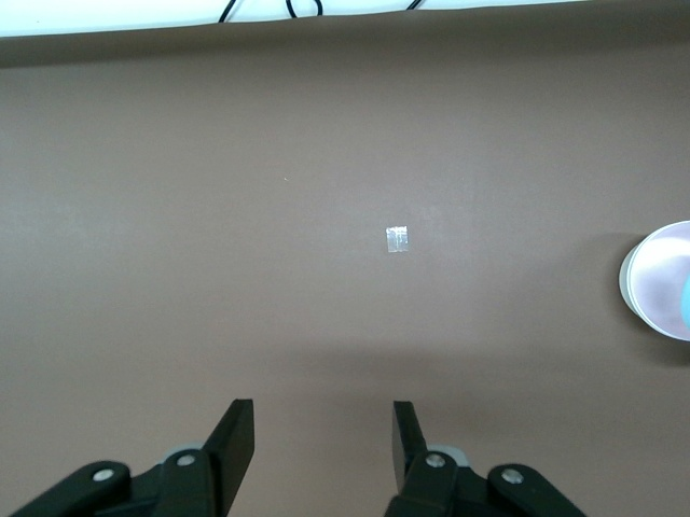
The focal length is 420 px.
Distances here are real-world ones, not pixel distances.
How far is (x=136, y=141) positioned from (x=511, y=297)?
0.527 meters

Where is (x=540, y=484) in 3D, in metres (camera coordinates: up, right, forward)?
(-0.055, 0.048, 0.102)

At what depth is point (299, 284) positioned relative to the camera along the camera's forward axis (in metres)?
0.521

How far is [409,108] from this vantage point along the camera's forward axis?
0.504 metres

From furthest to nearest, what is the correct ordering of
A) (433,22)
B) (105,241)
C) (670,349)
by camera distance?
(105,241) > (433,22) > (670,349)

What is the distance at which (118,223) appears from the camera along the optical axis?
0.567 meters

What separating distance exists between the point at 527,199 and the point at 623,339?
18.7 centimetres

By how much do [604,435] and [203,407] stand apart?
477 mm

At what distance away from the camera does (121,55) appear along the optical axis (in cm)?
57.6

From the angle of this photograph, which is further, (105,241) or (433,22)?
(105,241)

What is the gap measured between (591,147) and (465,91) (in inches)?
6.15

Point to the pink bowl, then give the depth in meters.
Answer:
[651,283], 0.445 meters

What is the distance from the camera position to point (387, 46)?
51.1 centimetres

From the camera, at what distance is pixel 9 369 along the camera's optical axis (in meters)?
0.590

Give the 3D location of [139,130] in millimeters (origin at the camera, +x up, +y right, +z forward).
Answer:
(181, -285, 566)

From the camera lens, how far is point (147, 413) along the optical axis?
21.72 inches

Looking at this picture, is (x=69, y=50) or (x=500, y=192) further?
(x=69, y=50)

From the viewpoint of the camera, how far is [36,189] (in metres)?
0.591
